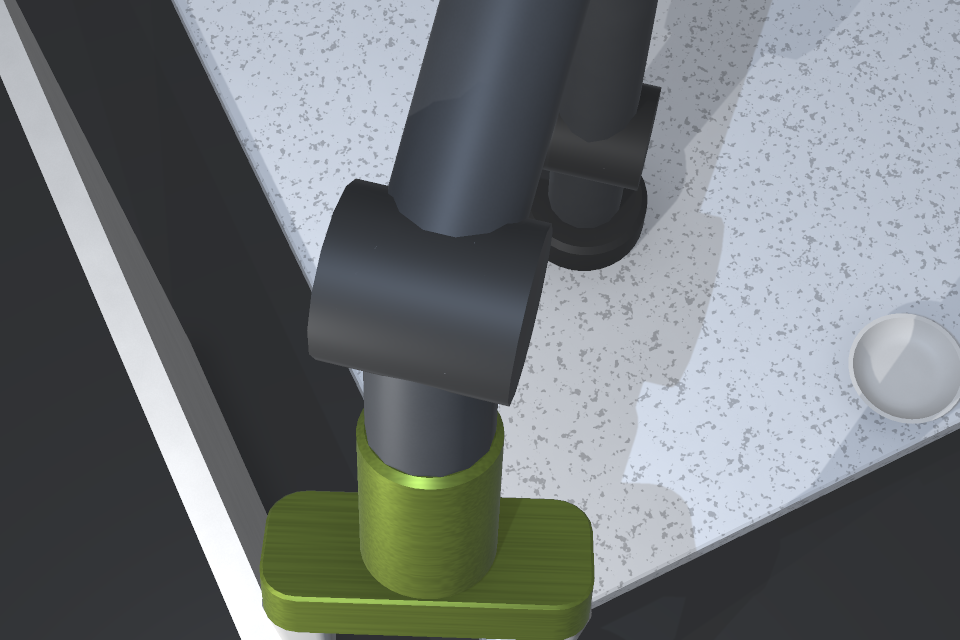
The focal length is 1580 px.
depth at the spot at pixel [602, 597]: 100 cm
distance from camera to the bowl near [906, 368]: 104 cm
front-most of the spot at pixel [666, 255], the spot at pixel [325, 493]: The spot at pixel [325, 493]
depth of the spot at pixel [918, 336]: 105 cm
lens-to-spot at pixel [925, 411] distance: 103 cm
true distance the bowl near [906, 368] to the spot at pixel [795, 455]: 10 cm
